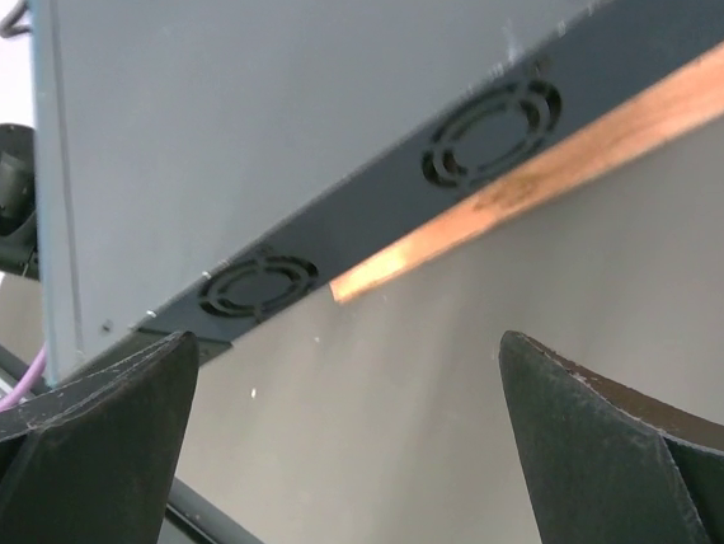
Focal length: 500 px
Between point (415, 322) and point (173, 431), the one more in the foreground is point (173, 431).
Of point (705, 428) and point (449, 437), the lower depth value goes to point (705, 428).
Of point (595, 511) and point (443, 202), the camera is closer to point (595, 511).
